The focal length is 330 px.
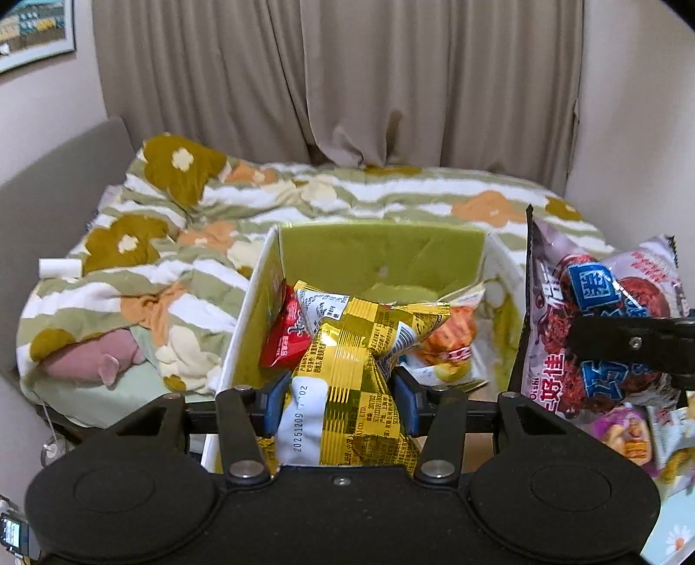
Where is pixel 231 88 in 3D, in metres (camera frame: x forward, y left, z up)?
(1.078, 0.462, 0.888)

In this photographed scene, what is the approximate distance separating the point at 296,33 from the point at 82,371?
4.193ft

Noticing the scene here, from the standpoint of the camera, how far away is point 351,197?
3.381 ft

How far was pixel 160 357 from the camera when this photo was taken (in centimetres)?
58.0

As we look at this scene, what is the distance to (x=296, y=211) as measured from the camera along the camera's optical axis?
0.959 metres

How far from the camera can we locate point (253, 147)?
1.293 m

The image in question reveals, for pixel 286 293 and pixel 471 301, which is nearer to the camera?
pixel 471 301

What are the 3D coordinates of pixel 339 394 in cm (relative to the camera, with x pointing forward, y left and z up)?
(11.2, 0.1, -3.3)

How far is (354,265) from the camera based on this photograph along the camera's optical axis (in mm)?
363

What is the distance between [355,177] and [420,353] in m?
0.950

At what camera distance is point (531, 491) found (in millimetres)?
48

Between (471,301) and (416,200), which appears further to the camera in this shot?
(416,200)

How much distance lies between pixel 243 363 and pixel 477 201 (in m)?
1.011

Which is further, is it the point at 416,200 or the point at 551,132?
the point at 551,132

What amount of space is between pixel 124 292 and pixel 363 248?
0.577 metres

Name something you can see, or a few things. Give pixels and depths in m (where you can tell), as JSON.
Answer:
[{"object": "orange packet", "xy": [452, 339], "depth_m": 0.272}, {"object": "red packet", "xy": [285, 337], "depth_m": 0.272}, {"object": "purple bag", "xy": [560, 330]}, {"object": "flowered quilt", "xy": [183, 226], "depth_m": 0.938}, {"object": "green-lined box", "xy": [382, 252], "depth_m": 0.359}, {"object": "yellow bag", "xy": [348, 374], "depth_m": 0.116}]

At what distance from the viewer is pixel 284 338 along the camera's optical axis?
27.1 centimetres

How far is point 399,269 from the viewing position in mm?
370
